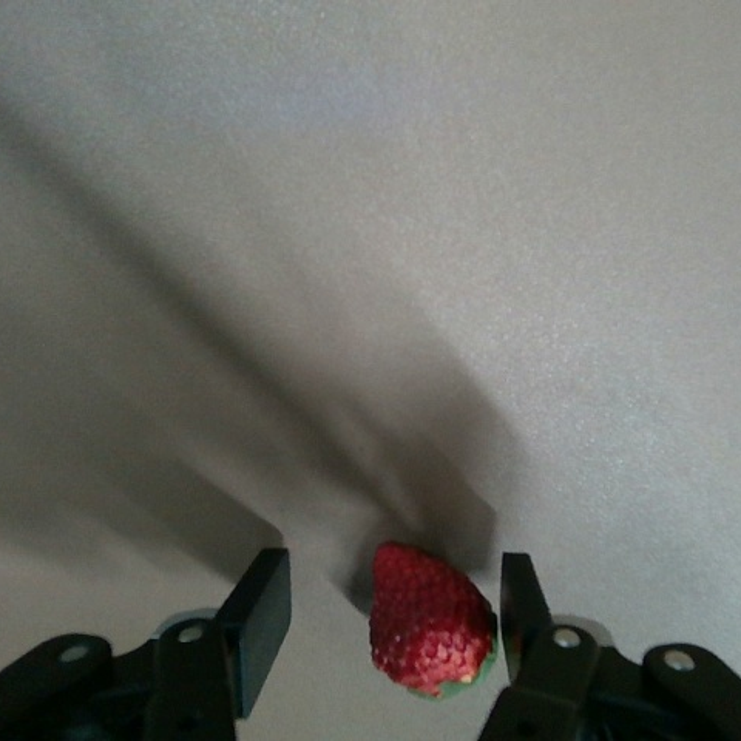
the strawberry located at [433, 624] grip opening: 3 cm
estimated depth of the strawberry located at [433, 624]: 13 cm
